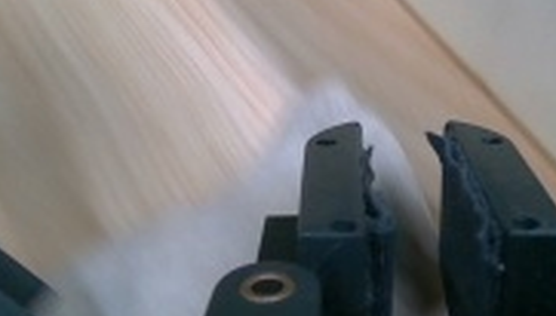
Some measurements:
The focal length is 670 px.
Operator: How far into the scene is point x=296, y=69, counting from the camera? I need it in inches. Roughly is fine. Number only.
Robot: 7
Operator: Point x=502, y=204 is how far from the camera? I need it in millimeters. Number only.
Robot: 69
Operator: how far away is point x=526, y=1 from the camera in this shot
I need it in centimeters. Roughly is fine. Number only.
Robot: 13
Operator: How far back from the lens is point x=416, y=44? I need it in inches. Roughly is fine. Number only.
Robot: 7
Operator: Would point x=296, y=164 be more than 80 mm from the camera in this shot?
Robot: Yes
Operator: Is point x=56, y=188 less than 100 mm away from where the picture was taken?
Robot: No
